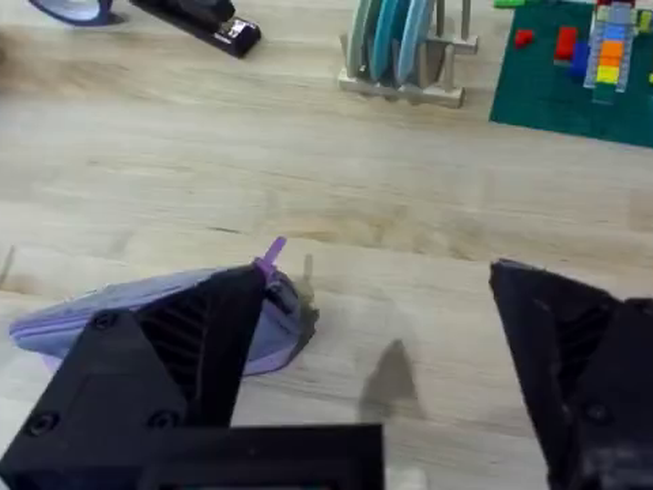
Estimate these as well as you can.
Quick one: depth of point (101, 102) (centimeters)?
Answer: 57.8 cm
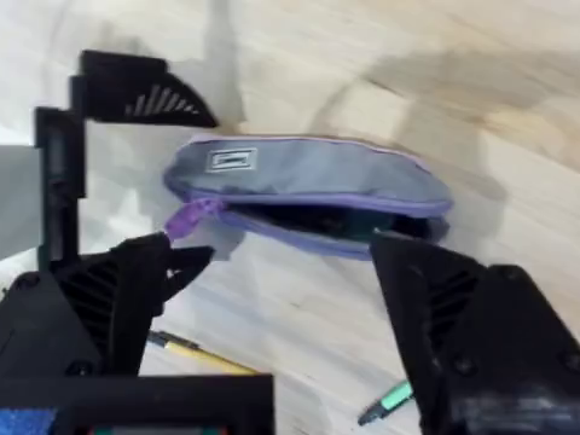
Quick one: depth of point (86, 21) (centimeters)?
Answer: 39.0 cm
